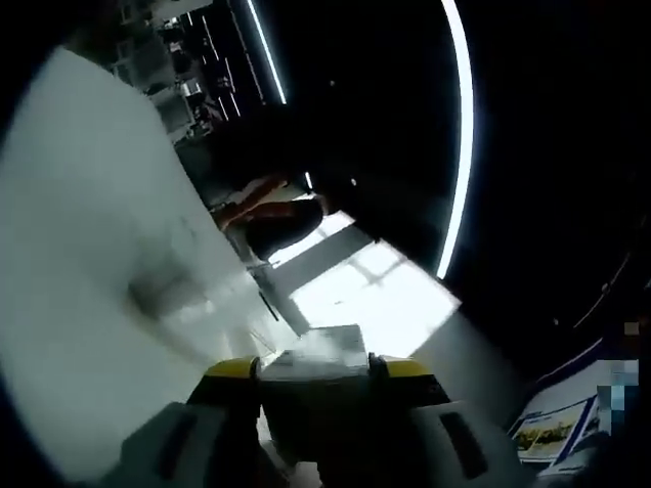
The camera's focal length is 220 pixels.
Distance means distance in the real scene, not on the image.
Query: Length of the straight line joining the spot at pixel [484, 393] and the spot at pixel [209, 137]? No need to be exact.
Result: 3.4 m.
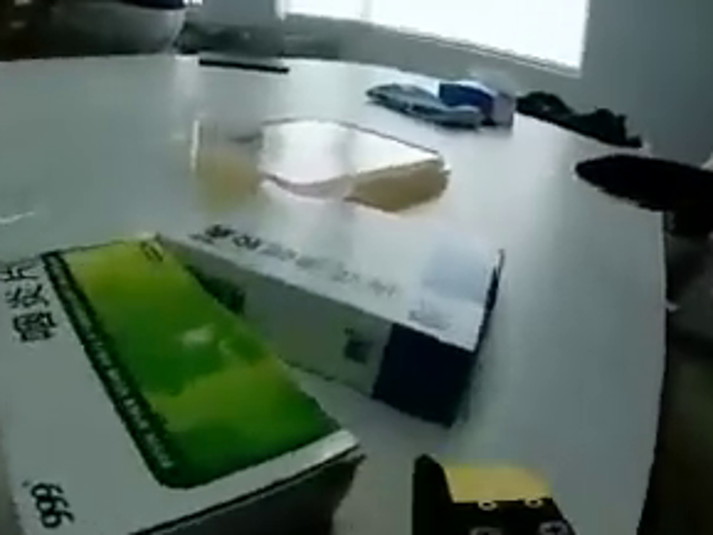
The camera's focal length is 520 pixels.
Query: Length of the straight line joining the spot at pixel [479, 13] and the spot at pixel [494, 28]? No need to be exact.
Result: 0.1 m.
